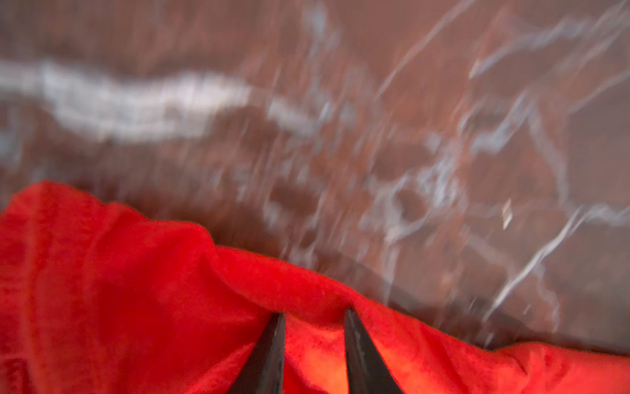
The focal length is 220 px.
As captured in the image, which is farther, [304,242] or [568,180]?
[568,180]

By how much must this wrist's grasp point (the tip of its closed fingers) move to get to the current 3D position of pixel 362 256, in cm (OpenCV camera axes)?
(2.3, -2.5, 0.8)

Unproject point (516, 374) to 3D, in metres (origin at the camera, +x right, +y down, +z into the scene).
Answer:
(0.114, 0.094, 0.124)

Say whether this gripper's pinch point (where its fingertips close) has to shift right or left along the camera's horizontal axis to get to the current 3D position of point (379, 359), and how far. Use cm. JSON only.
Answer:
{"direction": "right", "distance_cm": 2.1}

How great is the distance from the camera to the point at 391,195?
100 millimetres

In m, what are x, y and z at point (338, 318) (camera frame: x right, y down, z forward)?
(0.010, 0.049, 0.094)

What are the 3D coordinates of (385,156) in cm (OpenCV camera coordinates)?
(3.1, -1.6, 9.6)

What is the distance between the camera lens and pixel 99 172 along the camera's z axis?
7.4cm

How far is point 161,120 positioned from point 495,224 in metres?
0.159

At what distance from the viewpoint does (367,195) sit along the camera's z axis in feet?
0.320

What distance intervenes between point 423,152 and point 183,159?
0.099m

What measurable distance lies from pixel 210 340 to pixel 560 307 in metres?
0.205

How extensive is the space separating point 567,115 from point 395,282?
12.0 centimetres

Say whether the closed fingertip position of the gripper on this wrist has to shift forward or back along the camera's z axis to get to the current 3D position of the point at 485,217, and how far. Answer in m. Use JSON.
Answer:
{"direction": "forward", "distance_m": 0.020}

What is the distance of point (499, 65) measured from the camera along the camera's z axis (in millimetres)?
101

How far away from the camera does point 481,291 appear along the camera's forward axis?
12.3cm

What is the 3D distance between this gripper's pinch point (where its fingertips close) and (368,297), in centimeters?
3.0

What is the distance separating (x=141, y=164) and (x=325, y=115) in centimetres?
6.8

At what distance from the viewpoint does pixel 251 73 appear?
0.260ft

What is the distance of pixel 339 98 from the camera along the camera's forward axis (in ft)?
0.287

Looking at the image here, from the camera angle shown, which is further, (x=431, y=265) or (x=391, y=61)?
(x=431, y=265)

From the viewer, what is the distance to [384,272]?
0.349 ft

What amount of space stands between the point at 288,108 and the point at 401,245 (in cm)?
7.7

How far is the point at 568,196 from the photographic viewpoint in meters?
0.125
